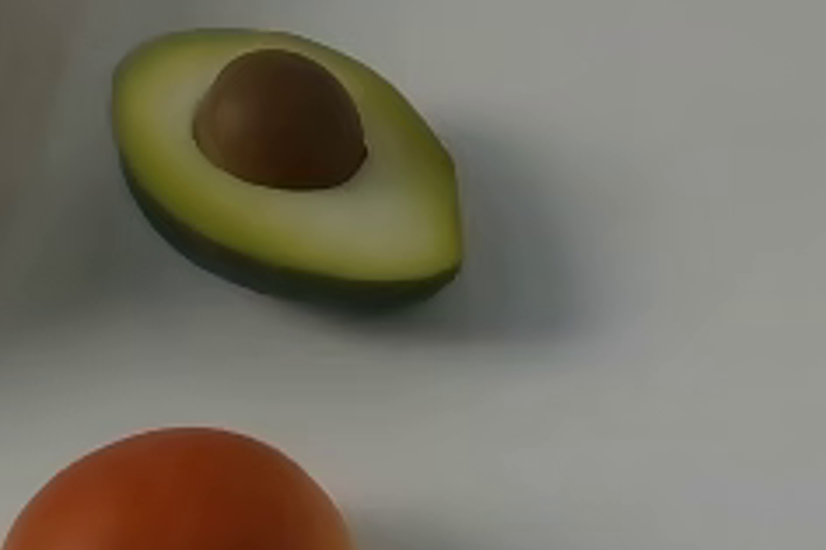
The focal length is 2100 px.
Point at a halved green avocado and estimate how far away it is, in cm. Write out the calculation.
Position in the image: (334, 211)
Edges: (119, 155), (457, 180)
Span in the image = √((457 - 119)² + (180 - 155)²) = 339 px
Physical span ≈ 7.4 cm
Depth = focal length · physical span / span in the image = 2100 · 7.4 / 339 = 45.8 cm
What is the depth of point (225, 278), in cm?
47.8
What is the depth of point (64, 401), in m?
0.472
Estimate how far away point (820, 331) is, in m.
0.479
